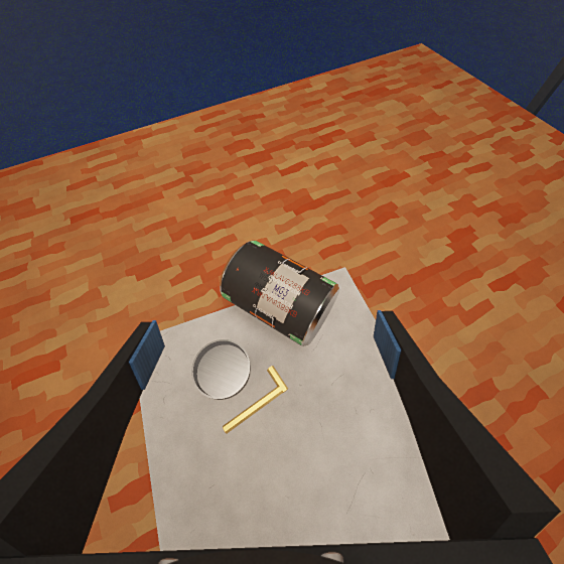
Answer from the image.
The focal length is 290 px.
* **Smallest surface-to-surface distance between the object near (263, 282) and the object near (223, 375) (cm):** 3
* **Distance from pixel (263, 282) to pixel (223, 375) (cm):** 11
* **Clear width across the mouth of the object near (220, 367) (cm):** 6
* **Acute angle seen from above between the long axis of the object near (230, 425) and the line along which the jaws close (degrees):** 32
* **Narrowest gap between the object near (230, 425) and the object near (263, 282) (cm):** 3
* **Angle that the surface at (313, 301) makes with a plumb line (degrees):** 80
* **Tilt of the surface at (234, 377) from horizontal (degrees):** 0
